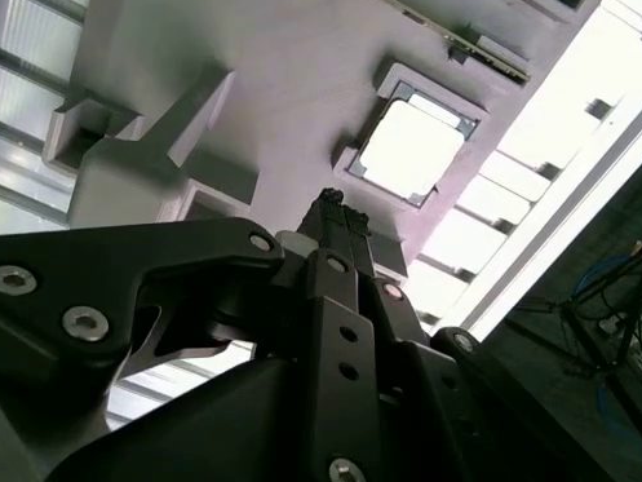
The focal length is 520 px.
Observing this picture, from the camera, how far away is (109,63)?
0.856 feet

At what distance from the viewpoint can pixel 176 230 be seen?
0.337 ft

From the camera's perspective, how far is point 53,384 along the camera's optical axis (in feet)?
0.215

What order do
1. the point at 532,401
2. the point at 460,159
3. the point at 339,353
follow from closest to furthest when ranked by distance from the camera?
the point at 339,353, the point at 532,401, the point at 460,159

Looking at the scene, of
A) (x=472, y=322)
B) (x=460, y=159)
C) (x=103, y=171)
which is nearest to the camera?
(x=103, y=171)

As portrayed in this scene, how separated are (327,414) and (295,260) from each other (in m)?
0.058

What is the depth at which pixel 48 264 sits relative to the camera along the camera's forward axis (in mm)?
77

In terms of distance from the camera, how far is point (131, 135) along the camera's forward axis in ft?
0.883

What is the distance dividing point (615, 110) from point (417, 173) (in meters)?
0.111

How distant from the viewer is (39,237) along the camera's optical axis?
0.081 meters

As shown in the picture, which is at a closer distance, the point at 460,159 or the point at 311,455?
the point at 311,455

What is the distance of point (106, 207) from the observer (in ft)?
0.478

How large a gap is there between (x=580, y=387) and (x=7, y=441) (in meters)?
1.696

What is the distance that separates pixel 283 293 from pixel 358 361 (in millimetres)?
29

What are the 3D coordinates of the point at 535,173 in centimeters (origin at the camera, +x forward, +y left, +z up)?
(29.9, -12.2, 3.8)

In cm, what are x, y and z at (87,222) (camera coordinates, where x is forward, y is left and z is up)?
(14.8, 6.9, 0.5)

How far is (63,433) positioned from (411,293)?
0.289 meters

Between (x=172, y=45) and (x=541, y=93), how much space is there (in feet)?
0.630

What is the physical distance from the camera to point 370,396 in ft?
0.261

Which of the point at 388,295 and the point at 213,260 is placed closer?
the point at 213,260

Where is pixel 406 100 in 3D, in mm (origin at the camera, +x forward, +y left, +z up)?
(258, -42, 69)

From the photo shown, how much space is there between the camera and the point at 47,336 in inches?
2.58

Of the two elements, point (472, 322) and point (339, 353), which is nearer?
point (339, 353)
